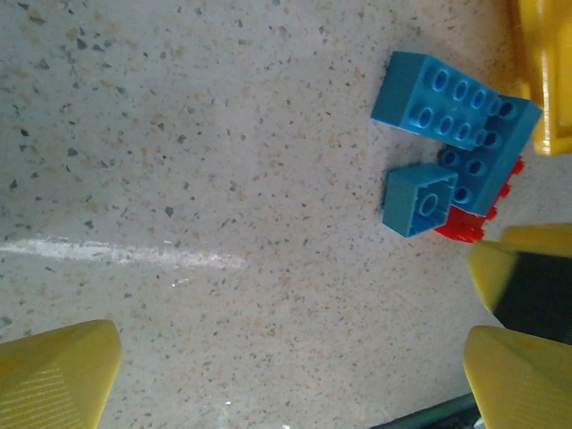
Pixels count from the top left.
From what the wrist cam shows, up or down to be dead-on the blue bricks at [447, 103]?
Answer: Up.
How far must you still advance to be level with the blue bricks at [447, 103]?
Answer: 99 millimeters.
Left or right of the claw is the blue bricks at [447, 103]?
Answer: Right.
